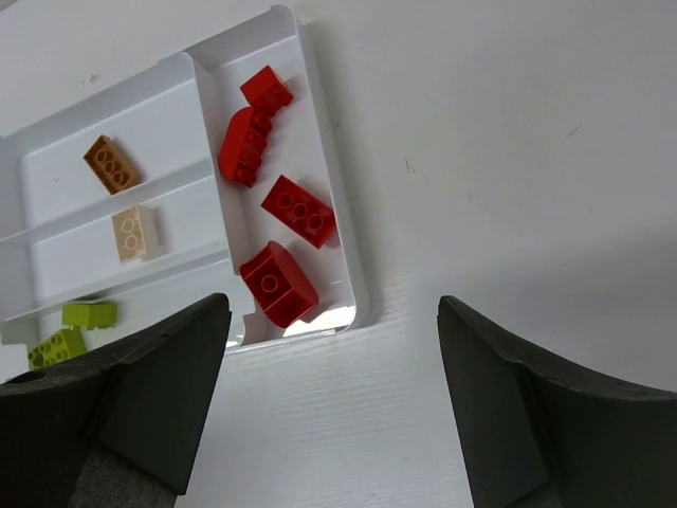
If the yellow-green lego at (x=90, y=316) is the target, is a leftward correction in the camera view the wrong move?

no

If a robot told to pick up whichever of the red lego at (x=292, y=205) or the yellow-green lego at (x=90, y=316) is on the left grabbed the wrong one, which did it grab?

the red lego

